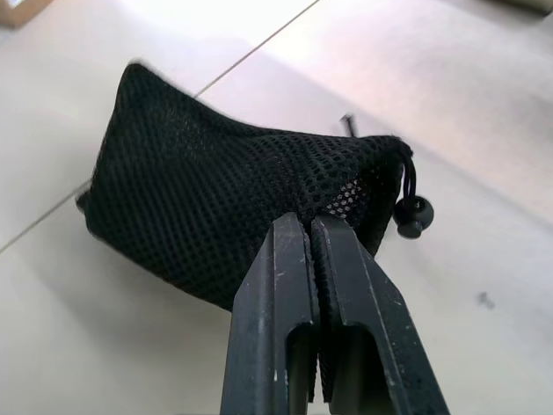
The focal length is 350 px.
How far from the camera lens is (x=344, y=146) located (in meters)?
0.117

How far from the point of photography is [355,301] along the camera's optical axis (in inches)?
2.43

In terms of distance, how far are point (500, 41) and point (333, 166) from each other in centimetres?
25.5

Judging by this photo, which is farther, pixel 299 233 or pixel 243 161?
pixel 243 161

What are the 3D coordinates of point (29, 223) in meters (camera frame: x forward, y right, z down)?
(0.180, -0.130, 0.009)

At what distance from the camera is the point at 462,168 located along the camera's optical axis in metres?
0.208

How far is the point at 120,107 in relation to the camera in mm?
175

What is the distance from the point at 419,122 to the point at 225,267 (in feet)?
0.552

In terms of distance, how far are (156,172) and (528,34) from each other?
306 mm

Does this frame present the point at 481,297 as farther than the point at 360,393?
Yes

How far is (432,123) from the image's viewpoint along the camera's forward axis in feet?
0.739

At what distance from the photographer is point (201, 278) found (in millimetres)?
134

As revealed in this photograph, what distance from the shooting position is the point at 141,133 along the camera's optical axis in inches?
6.64

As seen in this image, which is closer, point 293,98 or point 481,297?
point 481,297

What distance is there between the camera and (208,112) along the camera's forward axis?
178mm

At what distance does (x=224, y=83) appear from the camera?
237 mm

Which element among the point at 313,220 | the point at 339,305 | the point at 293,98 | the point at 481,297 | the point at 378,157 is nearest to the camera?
the point at 339,305

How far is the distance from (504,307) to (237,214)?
0.129 metres

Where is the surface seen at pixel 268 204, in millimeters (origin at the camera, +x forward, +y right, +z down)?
(116, -3, -1)

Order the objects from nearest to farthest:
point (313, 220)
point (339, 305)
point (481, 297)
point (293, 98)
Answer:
point (339, 305) < point (313, 220) < point (481, 297) < point (293, 98)

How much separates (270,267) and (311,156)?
0.057 m

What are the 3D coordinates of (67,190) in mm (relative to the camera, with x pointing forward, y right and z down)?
(191, -116, -10)

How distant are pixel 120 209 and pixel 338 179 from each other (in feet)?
0.352
